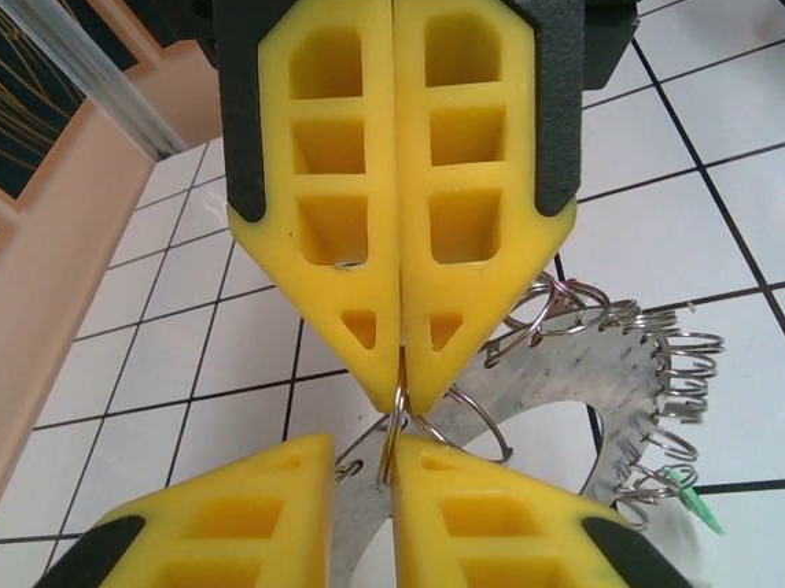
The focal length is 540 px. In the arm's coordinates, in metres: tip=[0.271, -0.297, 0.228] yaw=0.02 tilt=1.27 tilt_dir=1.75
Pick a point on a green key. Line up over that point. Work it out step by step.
Green key: at (700, 506)
Where the gripper would land: below the picture
Offset right in the picture ≈ 0.060 m
Offset up in the picture ≈ 0.049 m
Picture right, in the arm's axes = (cos(yaw), sin(yaw)) = (cos(0.02), sin(0.02)) = (1.000, 0.020)
Picture up, in the arm's axes = (-sin(yaw), cos(yaw)) = (-0.020, 1.000)
Move = offset right · picture right + offset up · picture up = 0.060 · (1.000, 0.020) + 0.049 · (-0.020, 1.000) = (0.059, 0.050) m
Target = tip + move = (0.271, -0.297) + (0.059, 0.050) = (0.330, -0.247) m
Length of the move = √(0.059² + 0.050²) = 0.077 m
Lined up before the move (within 0.02 m)? 0.077 ≥ 0.02, so no
